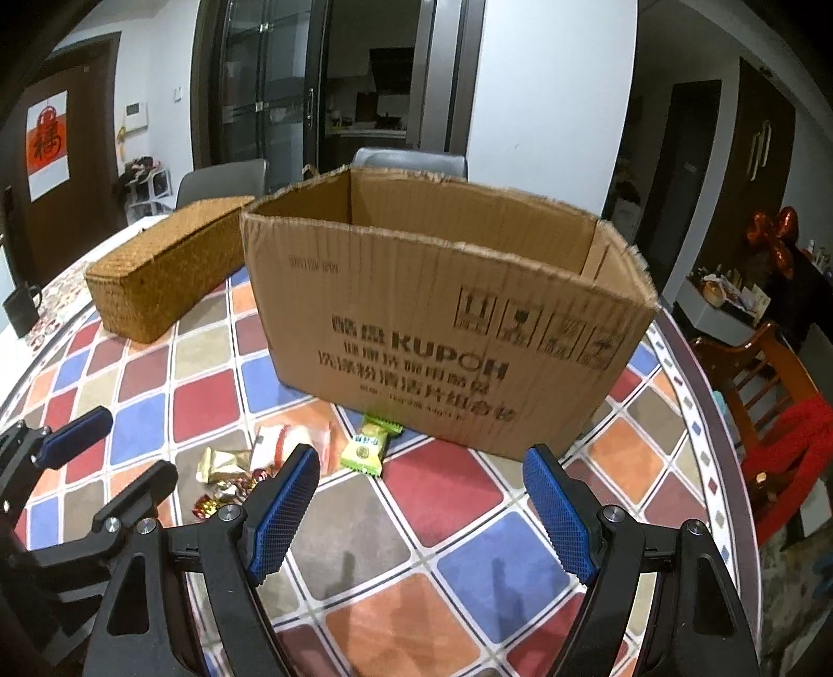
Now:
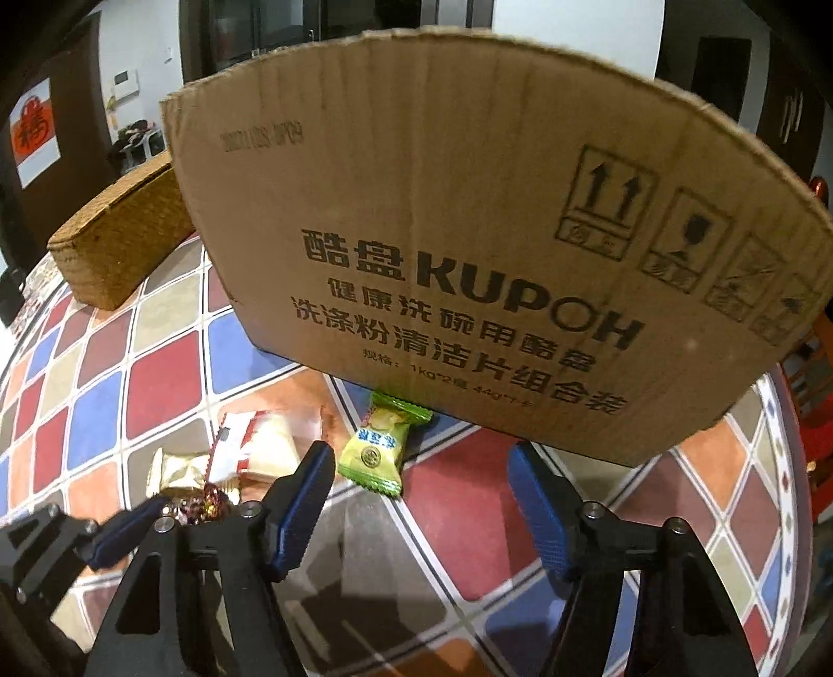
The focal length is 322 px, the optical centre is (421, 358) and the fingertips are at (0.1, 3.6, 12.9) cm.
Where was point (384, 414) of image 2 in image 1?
[372, 426]
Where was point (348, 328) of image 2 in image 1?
[352, 371]
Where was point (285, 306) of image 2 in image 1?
[313, 356]
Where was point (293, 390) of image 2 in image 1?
[309, 412]
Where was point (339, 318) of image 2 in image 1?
[347, 365]
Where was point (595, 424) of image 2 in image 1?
[503, 429]
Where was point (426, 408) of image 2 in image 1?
[398, 424]
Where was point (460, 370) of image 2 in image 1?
[417, 396]
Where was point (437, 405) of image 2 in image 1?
[405, 421]
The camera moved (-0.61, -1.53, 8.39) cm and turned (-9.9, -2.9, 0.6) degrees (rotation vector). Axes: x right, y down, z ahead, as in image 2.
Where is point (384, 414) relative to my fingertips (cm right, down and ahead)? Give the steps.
Same point in image 1: (372, 426)
Lens distortion: small
Corrected for the turn = (372, 426) rotated by (9.9, 2.9, -0.6) degrees = (390, 370)
Shift in y = 370 − 414 = -44 px
Pixels from centre = 370 − 358 = 12 px
Depth = (focal length × move down − pixels from centre × move ahead) ÷ shift = (322 × (-1.53) − 12 × 8.39) ÷ (-44) = (-492.66 − 100.68) ÷ (-44) = -593.34 ÷ (-44) = 13.5 cm
Right of the camera = (x − centre x) × depth ÷ focal length = (384 − 421) × 13.5 ÷ 322 = -1.6 cm
Down from the camera = (y − centre y) × depth ÷ focal length = (414 − 358) × 13.5 ÷ 322 = 2.3 cm
Offset = (right, down, depth) − fingertips = (-1.6, 2.3, 13.5) − (0.1, 3.6, 12.9) = (-1.7, -1.3, 0.6) cm
Between the fingers? maybe
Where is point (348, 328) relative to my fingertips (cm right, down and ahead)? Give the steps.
Same point in image 1: (352, 371)
Lens distortion: small
Corrected for the turn = (352, 371) rotated by (9.9, 2.9, -0.6) degrees = (368, 316)
Shift in x = 368 − 348 = 20 px
Pixels from centre = 368 − 421 = -53 px
Depth = (focal length × move right − pixels from centre × move ahead) ÷ shift = (322 × (-0.61) − (-53) × 8.39) ÷ 20 = (-196.42 − (-444.67)) ÷ 20 = 248.25 ÷ 20 = 12.4 cm
Right of the camera = (x − centre x) × depth ÷ focal length = (348 − 421) × 12.4 ÷ 322 = -2.8 cm
Down from the camera = (y − centre y) × depth ÷ focal length = (328 − 358) × 12.4 ÷ 322 = -1.2 cm
Offset = (right, down, depth) − fingertips = (-2.8, -1.2, 12.4) − (0.1, 3.6, 12.9) = (-2.9, -4.8, -0.5) cm
Between the fingers? no
